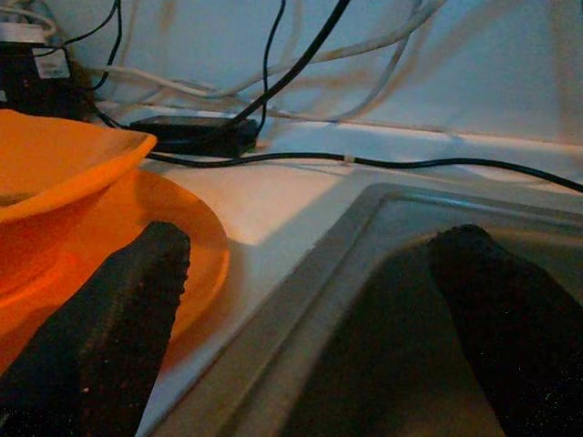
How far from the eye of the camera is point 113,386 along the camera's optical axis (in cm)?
6.0

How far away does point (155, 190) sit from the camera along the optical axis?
0.235 meters

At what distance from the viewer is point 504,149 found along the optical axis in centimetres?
31.4

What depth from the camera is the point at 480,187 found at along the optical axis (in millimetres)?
307

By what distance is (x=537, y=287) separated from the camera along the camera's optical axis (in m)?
0.070

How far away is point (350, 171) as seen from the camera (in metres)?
0.340

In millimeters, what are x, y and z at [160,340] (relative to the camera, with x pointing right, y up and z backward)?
(-29, -28, -79)

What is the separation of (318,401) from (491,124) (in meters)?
0.284

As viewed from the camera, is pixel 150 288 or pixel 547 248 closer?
pixel 150 288

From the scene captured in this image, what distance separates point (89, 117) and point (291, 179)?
12.61 inches

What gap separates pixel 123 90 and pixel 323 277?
40.6 cm

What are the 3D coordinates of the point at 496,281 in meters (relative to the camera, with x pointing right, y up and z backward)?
(0.042, -0.015, -0.076)

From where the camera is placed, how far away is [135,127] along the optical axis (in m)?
0.400

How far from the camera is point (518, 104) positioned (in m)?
0.301

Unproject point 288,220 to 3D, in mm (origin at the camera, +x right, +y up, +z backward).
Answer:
(-3, -6, -249)

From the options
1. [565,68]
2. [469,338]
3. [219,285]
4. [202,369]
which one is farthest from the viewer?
[565,68]

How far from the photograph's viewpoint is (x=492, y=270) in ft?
0.254

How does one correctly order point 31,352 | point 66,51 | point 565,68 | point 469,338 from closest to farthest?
point 31,352 → point 469,338 → point 565,68 → point 66,51

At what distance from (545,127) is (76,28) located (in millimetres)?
542

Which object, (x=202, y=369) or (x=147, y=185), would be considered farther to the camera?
(x=147, y=185)

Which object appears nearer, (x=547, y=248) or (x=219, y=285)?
(x=219, y=285)

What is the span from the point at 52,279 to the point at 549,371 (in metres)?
0.193

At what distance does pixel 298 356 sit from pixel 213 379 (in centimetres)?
3.3
